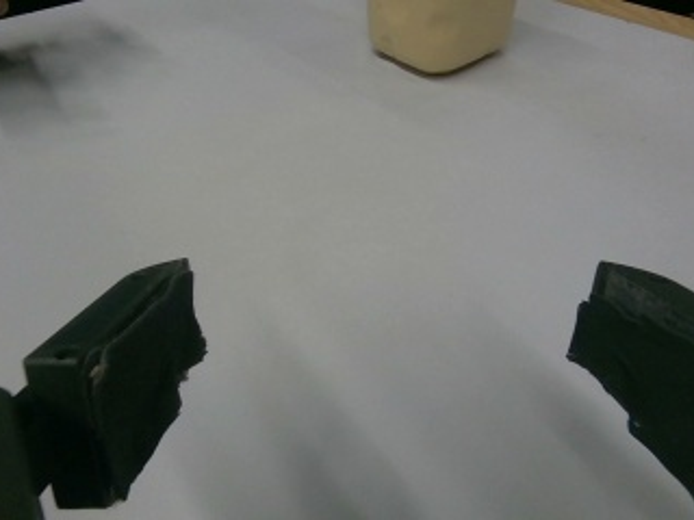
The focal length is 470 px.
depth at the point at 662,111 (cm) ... 28.6
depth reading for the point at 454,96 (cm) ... 31.0
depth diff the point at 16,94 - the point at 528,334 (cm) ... 16.4
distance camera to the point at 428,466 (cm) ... 15.0
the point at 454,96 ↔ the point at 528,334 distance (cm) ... 18.7
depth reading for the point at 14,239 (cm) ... 23.5
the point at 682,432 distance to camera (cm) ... 7.3
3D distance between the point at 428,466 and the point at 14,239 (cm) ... 22.5
